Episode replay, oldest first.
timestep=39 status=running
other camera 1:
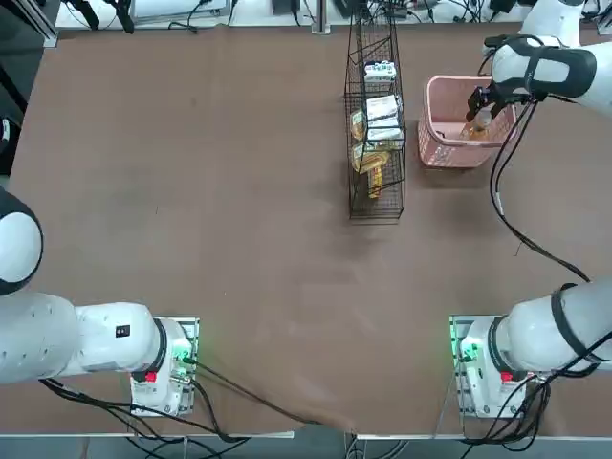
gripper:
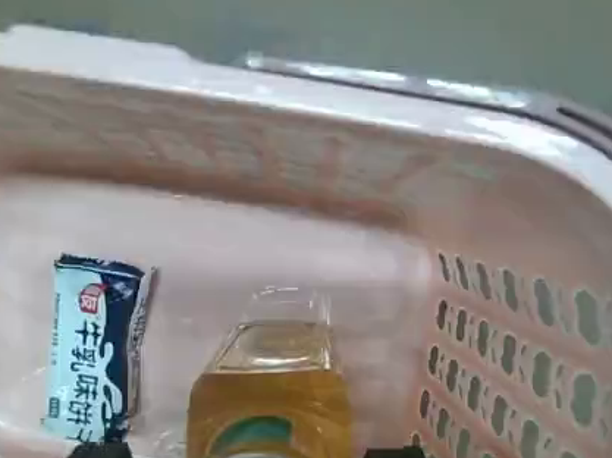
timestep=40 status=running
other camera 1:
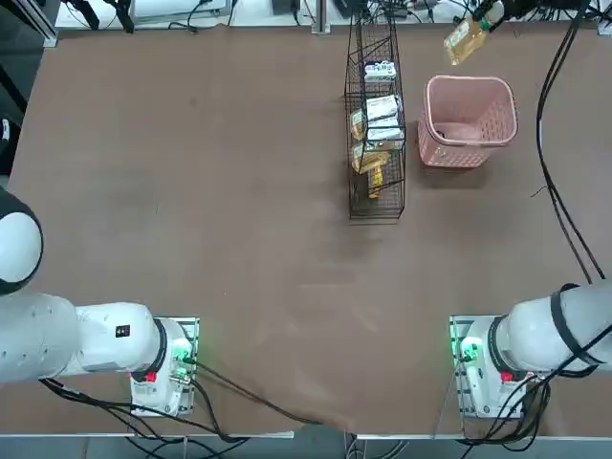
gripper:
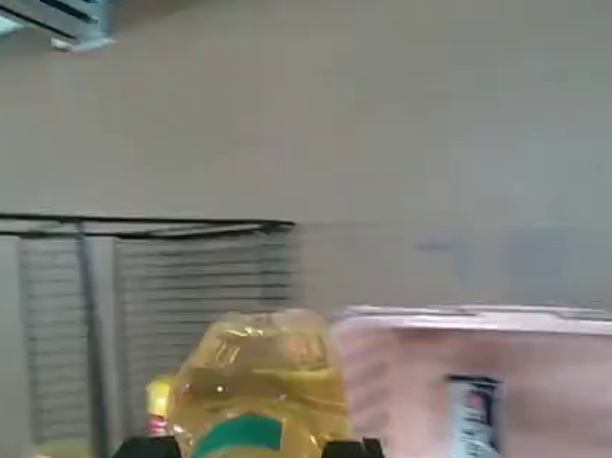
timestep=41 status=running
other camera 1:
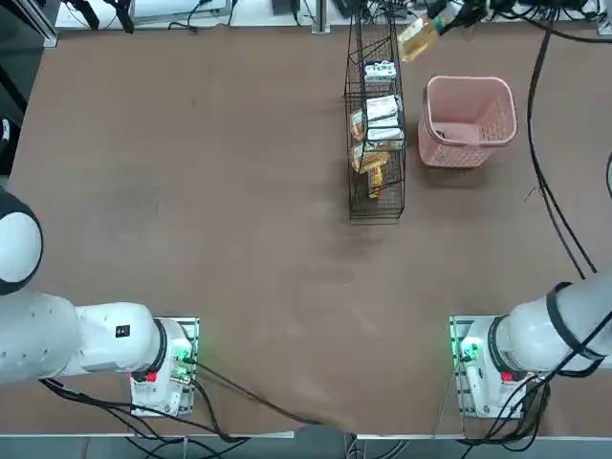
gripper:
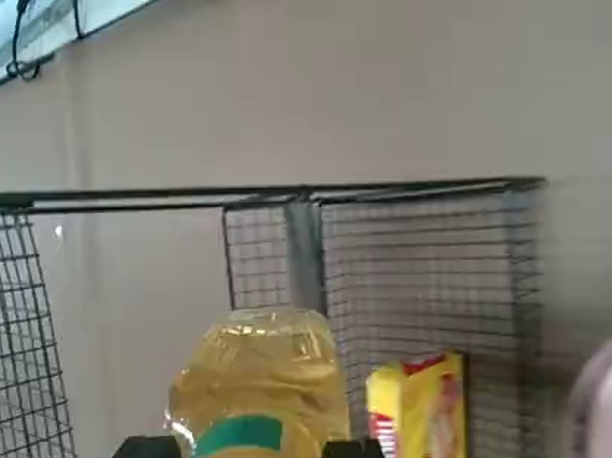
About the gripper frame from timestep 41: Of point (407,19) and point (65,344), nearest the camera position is point (407,19).
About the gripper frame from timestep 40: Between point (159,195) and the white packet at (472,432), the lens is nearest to the white packet at (472,432).
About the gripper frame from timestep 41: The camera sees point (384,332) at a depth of 545 millimeters.
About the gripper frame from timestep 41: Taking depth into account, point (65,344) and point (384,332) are 669 millimeters apart.
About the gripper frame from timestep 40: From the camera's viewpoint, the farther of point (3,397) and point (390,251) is point (3,397).
